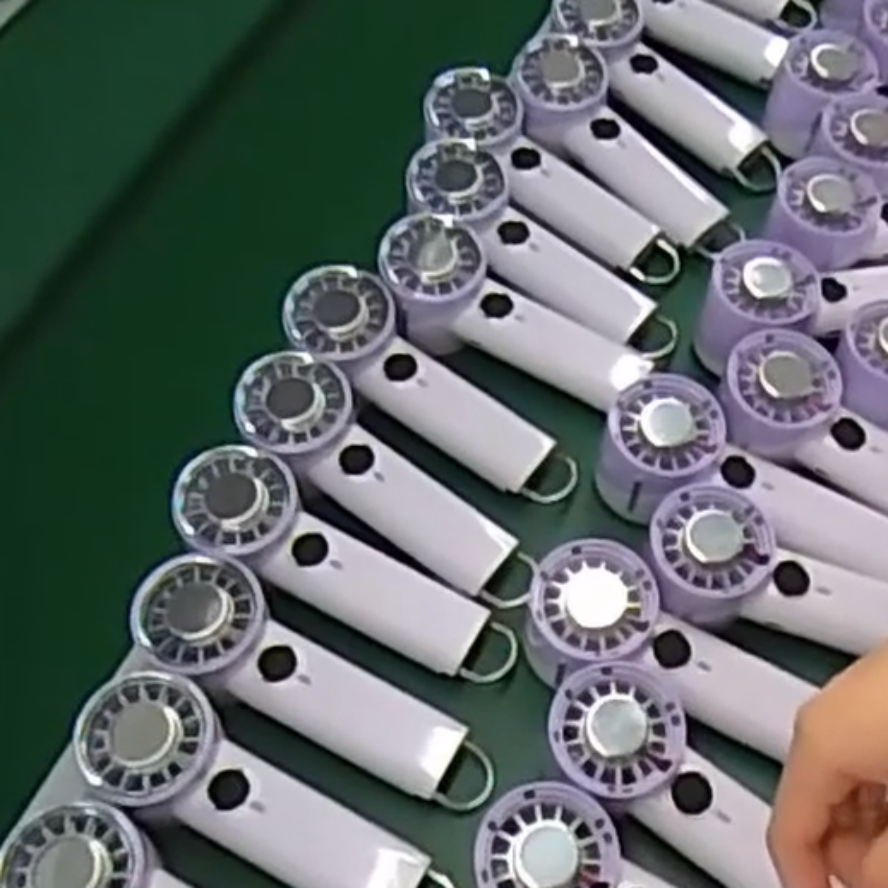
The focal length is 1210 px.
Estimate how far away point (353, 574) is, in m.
0.617
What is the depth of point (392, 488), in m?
0.638
